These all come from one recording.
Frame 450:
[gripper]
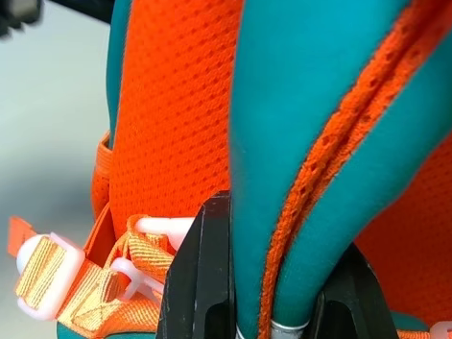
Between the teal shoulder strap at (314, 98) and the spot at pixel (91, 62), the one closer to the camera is the teal shoulder strap at (314, 98).
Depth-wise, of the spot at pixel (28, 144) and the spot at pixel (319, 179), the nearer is the spot at pixel (319, 179).
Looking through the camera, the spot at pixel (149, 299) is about 12.5 cm away.
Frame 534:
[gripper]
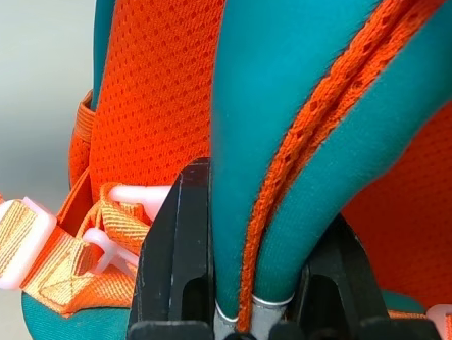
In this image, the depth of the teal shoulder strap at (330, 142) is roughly 6.4 cm.
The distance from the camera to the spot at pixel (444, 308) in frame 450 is 13.5 cm.
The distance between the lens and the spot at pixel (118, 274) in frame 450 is 12.3 cm.
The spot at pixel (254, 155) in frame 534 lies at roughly 6.9 cm from the camera.
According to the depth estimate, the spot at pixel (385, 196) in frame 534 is 13.8 cm from the camera.
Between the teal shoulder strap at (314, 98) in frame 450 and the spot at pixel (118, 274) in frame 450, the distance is 9.3 cm.
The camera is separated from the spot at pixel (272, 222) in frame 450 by 6.7 cm.
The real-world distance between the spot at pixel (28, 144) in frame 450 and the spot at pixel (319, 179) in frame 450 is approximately 33.4 cm.
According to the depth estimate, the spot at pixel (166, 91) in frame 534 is 13.6 cm from the camera.
